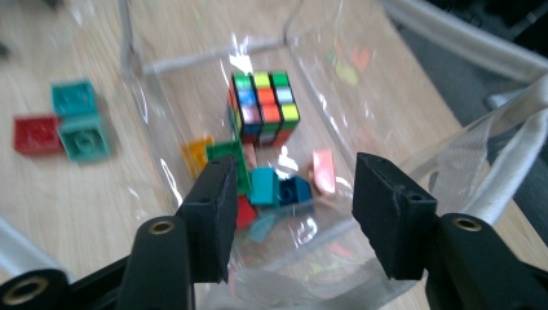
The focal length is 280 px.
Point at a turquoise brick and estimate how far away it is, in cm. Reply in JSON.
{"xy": [73, 96], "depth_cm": 25.8}
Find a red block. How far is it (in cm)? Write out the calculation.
Pixel: (36, 141)
Edge pixels: (35, 116), (38, 153)
Apparent span = sqrt((38 - 35)**2 + (153 - 116)**2) = 37 px
Actual span ~ 3.3 cm
Distance = focal length * actual span / apparent span = 280 * 3.3 / 37 = 25.0 cm
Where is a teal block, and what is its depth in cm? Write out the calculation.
Pixel: (83, 132)
Edge pixels: (80, 117), (87, 160)
Apparent span = sqrt((87 - 80)**2 + (160 - 117)**2) = 44 px
Actual span ~ 3.9 cm
Distance = focal length * actual span / apparent span = 280 * 3.9 / 44 = 24.8 cm
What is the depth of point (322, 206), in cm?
29.2
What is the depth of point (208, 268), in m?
0.07
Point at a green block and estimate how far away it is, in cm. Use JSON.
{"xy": [216, 147], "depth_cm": 24.9}
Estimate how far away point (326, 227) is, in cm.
28.2
